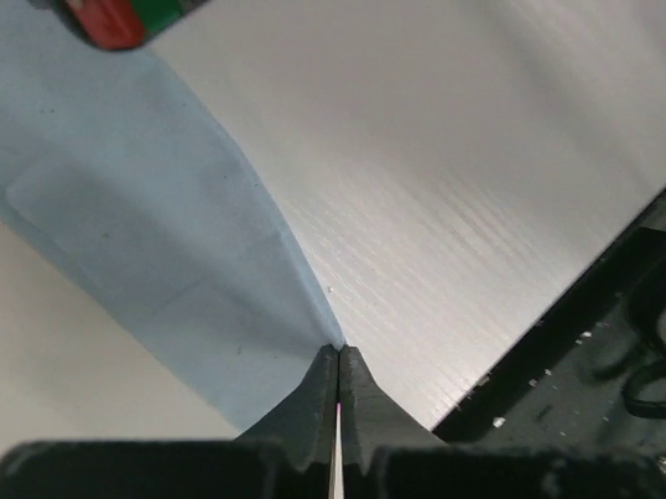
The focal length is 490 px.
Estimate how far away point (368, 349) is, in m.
0.17
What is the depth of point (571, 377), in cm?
19.1
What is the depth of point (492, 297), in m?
0.18
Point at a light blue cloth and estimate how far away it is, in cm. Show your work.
Location: (144, 237)
Opposite edges: (71, 278), (212, 119)
Size in the image = sqrt((212 - 71)**2 + (278 - 119)**2) = 213 px
Real size ~ 6.6 cm
Distance = focal length * real size / size in the image = 490 * 6.6 / 213 = 15.2 cm
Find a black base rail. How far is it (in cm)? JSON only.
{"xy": [639, 373], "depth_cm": 19.2}
